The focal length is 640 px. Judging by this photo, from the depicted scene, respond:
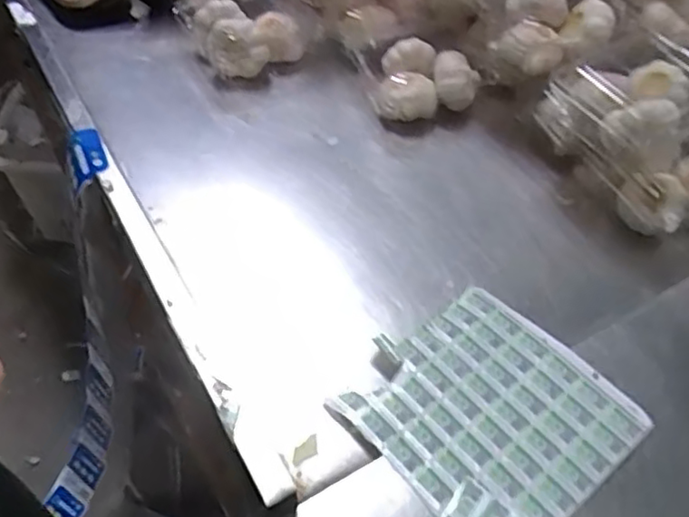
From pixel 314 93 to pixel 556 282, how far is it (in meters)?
0.334

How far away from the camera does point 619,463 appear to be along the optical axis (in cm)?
44.7

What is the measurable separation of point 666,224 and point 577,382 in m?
0.172

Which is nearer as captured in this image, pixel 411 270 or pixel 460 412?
pixel 460 412

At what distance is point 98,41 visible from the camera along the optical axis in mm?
735

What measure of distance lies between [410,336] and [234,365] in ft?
0.460

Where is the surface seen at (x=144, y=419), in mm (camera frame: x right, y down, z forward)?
(-372, 300, 1202)

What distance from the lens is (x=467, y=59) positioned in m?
0.688

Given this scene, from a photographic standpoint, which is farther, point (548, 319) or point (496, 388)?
point (548, 319)

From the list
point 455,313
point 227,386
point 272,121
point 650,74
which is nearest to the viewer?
point 227,386

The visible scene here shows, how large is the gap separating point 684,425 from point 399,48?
447 mm

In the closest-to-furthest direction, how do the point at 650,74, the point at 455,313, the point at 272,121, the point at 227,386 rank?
the point at 227,386 < the point at 455,313 < the point at 650,74 < the point at 272,121

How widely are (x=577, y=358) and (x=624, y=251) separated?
15.5 cm

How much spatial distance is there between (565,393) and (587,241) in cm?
18.4

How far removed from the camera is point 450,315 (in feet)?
1.721

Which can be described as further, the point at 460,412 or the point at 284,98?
the point at 284,98

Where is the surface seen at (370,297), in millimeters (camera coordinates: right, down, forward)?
(22, 33, 542)

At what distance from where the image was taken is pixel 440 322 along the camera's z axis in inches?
20.43

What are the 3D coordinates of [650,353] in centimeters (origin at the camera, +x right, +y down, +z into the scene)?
(24.3, 7.5, 50.5)

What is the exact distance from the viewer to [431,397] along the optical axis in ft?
1.552

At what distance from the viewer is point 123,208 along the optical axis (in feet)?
1.761

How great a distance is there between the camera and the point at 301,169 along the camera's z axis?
0.628 meters

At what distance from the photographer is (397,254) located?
0.573m
